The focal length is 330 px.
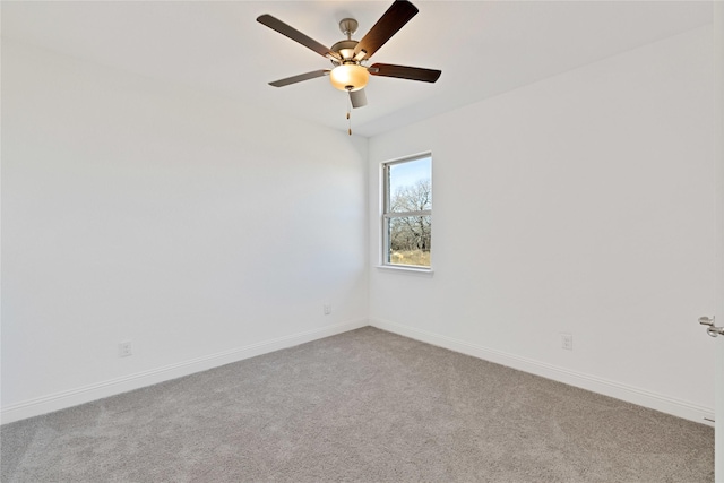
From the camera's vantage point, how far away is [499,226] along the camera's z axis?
292 cm

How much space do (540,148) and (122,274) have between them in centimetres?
336

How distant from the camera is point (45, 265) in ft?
7.16

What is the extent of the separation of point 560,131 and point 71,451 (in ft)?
12.3

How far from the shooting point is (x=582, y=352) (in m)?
2.47

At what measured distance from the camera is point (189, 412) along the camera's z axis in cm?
218

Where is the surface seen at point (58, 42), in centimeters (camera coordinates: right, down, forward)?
(-191, -125, 209)

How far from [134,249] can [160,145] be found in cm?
84

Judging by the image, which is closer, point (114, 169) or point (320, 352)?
point (114, 169)

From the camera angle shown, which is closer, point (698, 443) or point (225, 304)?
point (698, 443)

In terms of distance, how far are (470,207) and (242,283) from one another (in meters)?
2.26

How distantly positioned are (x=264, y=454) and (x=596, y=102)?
10.2 feet

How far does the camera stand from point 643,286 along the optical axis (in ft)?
7.20

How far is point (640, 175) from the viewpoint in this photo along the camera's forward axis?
7.16 feet

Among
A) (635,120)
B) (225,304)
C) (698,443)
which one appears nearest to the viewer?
(698,443)

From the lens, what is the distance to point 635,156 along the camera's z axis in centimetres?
220

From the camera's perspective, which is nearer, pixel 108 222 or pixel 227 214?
pixel 108 222

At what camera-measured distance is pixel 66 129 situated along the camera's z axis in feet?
7.36

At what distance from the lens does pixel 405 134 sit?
3.69 meters

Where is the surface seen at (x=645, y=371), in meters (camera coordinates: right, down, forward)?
(1.88, 0.86, 2.20)

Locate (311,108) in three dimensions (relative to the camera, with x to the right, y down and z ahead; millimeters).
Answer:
(-479, -1270, 3156)

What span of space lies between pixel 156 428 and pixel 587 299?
9.87 feet

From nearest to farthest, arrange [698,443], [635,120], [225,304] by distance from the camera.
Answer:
[698,443]
[635,120]
[225,304]
